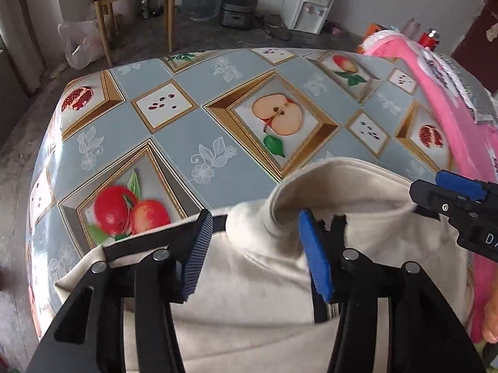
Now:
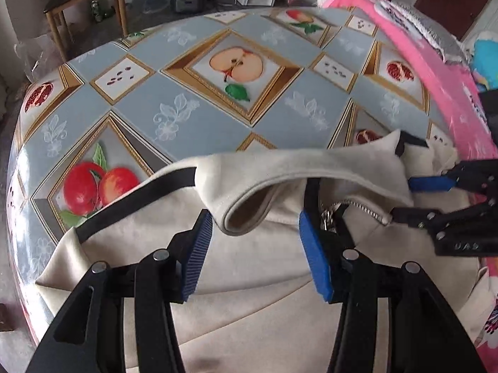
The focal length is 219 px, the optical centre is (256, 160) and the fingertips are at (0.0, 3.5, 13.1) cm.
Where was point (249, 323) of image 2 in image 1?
[244, 356]
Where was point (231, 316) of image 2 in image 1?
[231, 347]
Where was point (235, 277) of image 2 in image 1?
[240, 318]
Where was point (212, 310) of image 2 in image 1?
[214, 339]
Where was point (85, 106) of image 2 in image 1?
[124, 126]
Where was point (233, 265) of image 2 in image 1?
[241, 308]
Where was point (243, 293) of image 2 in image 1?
[245, 333]
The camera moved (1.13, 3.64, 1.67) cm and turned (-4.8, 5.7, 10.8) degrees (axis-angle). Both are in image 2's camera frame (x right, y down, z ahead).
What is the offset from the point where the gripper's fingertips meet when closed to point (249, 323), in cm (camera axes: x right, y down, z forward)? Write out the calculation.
Same point in image 1: (244, 356)
Lens distortion: too large to triangulate
Depth by eye ≈ 11.5 cm
Right of the camera ≈ -0.5 cm
Down from the camera ≈ 10.8 cm
Offset = (right, down, depth) − fingertips = (-0.5, 10.8, 11.5) − (0.0, 3.5, 13.1) = (-0.5, 7.3, -1.6) cm
Would closing now pinch that exact spot? no
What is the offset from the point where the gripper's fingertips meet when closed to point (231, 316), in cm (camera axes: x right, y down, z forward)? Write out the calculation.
Same point in image 1: (231, 347)
Lens distortion: too large to triangulate
Depth by eye ≈ 12.0 cm
Right of the camera ≈ -1.7 cm
Down from the camera ≈ 10.5 cm
Offset = (right, down, depth) − fingertips = (-1.7, 10.5, 12.0) − (0.0, 3.5, 13.1) = (-1.7, 7.0, -1.1) cm
Would closing now pinch that exact spot? no
